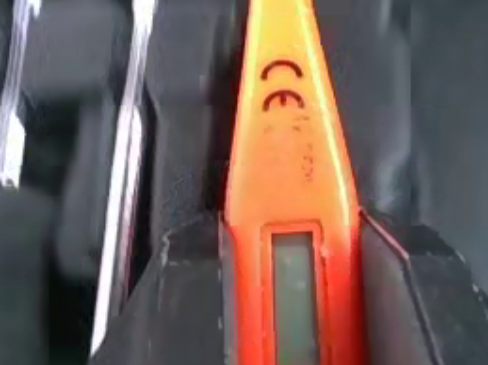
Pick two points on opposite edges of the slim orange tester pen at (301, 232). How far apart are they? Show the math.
Real size ≈ 1.6 cm
Opposite edges: (229, 235), (359, 231)
Size in the image = √((359 − 229)² + (235 − 231)²) = 130 px
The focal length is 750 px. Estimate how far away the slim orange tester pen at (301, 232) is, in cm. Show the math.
Distance = focal length × real size ÷ size in the image = 750 × 1.6 ÷ 130 = 9.2 cm
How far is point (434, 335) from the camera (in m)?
0.067
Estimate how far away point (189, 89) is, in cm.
12.0
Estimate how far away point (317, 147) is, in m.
0.093
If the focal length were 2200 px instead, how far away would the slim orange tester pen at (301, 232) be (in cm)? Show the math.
Distance = focal length × real size ÷ size in the image = 2200 × 1.6 ÷ 130 = 27.1 cm
